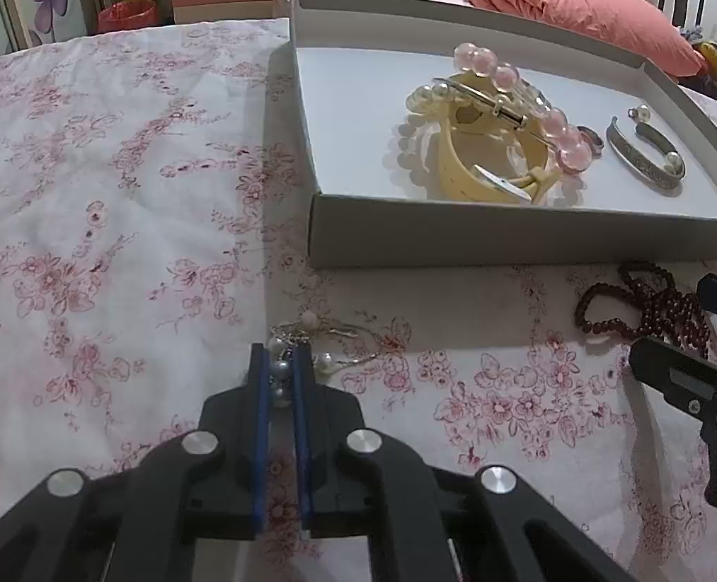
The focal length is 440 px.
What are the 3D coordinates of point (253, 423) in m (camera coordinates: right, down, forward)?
(-0.020, 0.027, 0.082)

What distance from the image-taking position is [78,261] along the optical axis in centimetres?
13.9

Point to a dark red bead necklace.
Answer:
(643, 305)

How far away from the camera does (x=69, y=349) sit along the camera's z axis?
119 millimetres

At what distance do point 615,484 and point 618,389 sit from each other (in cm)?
3.7

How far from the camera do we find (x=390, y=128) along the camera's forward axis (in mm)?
209

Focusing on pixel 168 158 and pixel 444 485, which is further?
pixel 168 158

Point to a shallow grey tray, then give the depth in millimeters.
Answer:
(530,235), 148 millimeters

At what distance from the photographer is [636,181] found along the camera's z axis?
0.730ft

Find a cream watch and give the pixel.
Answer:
(477, 160)

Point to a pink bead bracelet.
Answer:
[530,104]

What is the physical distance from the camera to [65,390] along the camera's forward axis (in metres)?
0.112

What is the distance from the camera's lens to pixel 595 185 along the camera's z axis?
210 mm

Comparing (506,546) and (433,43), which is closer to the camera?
(506,546)

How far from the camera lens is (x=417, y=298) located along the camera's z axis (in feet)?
0.503

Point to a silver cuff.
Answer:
[643,153]

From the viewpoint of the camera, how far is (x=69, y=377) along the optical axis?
11.4 cm

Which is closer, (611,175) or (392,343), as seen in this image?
(392,343)

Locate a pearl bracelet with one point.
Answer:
(318, 341)

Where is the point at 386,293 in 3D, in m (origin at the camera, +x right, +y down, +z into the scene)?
(0.010, 0.001, 0.152)

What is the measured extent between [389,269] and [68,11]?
1930 millimetres

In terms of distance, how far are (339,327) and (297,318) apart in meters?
0.014

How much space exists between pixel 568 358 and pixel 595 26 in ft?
3.963
